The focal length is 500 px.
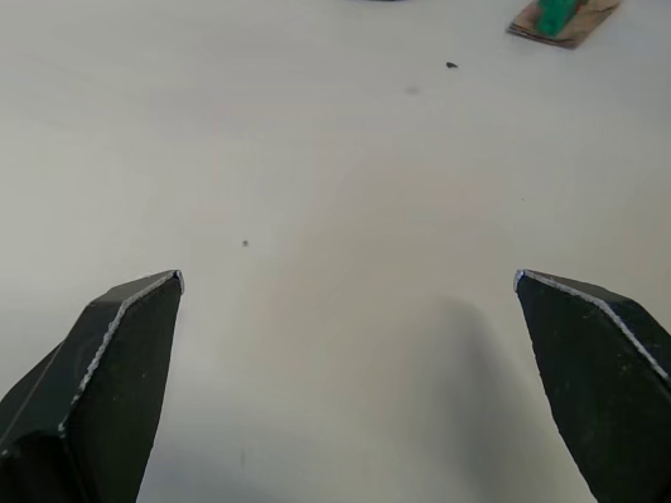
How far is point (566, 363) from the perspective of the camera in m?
0.084

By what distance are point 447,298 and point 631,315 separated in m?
0.055

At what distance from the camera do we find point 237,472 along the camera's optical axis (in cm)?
9.9

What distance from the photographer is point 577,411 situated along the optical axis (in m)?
0.081

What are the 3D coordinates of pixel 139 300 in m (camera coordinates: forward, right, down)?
(0.077, -0.031, 0.008)

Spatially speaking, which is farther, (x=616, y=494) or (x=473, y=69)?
(x=473, y=69)

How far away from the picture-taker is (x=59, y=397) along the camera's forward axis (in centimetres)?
5.8

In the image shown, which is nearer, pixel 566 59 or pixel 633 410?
pixel 633 410

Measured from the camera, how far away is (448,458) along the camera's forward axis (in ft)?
0.340

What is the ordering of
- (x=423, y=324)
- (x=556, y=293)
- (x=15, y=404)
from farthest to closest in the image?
(x=423, y=324), (x=556, y=293), (x=15, y=404)

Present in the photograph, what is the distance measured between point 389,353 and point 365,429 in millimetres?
19

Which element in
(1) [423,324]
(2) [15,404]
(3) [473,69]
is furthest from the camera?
(3) [473,69]

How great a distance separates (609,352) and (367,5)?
185 mm

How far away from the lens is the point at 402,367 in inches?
4.55

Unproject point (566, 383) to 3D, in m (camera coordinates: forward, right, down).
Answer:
(0.084, 0.038, 0.022)

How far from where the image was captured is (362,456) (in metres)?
0.104

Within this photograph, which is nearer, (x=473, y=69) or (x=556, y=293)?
(x=556, y=293)

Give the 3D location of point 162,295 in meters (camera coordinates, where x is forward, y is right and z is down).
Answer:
(0.087, -0.031, 0.008)

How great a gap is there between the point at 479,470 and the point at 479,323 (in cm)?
3.5

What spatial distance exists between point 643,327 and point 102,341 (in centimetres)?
7.5

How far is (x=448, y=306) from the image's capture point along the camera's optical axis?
125mm

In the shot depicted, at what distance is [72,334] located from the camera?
0.068 metres
